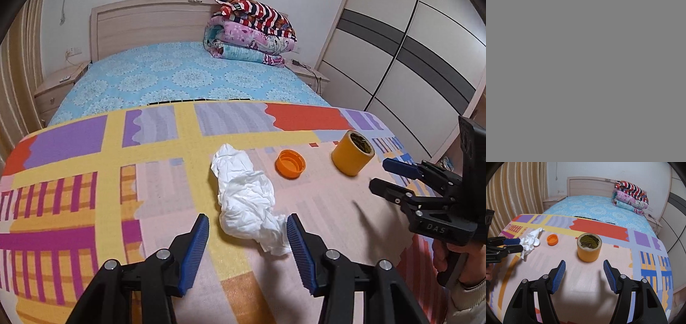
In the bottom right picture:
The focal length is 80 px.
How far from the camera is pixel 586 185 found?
1322 millimetres

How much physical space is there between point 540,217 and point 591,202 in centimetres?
111.7

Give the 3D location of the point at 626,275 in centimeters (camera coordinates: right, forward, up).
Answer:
(8.6, 13.6, -6.8)

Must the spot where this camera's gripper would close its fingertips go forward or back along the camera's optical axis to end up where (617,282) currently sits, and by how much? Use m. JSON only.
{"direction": "back", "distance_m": 0.060}

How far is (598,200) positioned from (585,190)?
45.8cm

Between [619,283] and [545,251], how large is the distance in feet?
0.560

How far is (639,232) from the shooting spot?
22.8 cm

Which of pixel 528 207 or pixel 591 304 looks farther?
pixel 528 207

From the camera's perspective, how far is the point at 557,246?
0.181 metres

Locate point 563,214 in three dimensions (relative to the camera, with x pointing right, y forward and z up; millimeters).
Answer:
(-268, 831, 344)

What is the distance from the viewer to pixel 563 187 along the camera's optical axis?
145.4 cm

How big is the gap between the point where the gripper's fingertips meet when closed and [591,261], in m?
0.028

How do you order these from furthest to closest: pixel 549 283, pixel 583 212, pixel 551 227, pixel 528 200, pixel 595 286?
pixel 528 200 > pixel 583 212 > pixel 551 227 > pixel 595 286 > pixel 549 283

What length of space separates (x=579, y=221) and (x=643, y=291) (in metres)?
0.252

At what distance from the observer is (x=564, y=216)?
270 millimetres

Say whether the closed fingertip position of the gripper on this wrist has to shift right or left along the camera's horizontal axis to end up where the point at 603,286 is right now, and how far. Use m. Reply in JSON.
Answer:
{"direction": "right", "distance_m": 0.032}

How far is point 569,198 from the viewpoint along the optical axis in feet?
4.557

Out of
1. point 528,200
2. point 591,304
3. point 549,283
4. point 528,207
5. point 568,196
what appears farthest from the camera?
point 568,196

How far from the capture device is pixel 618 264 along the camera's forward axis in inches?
6.04

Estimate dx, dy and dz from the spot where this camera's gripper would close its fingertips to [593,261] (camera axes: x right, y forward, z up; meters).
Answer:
(0.014, 0.029, -0.003)

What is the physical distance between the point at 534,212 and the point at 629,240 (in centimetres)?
185.2

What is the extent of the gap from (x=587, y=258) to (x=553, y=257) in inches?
3.07

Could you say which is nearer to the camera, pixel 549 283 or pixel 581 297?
pixel 549 283

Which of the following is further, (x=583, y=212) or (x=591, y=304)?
(x=583, y=212)

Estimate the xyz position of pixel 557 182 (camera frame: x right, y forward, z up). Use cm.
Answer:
(-71.6, 137.1, 153.3)

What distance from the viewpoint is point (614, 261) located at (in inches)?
6.27

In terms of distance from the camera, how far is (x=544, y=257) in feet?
0.521
